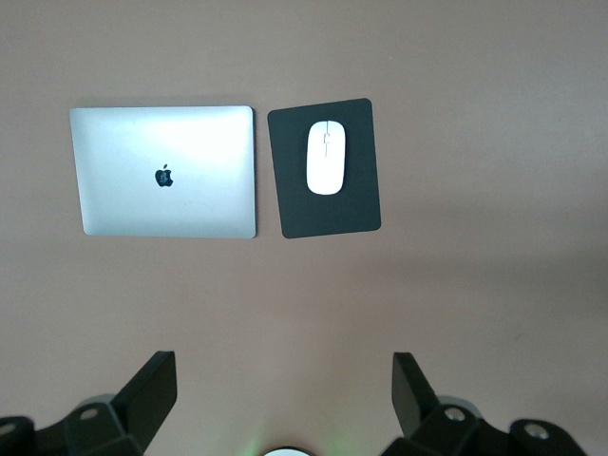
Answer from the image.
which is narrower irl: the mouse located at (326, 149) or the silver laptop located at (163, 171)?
The mouse
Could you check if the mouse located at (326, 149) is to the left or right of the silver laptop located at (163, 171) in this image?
Right
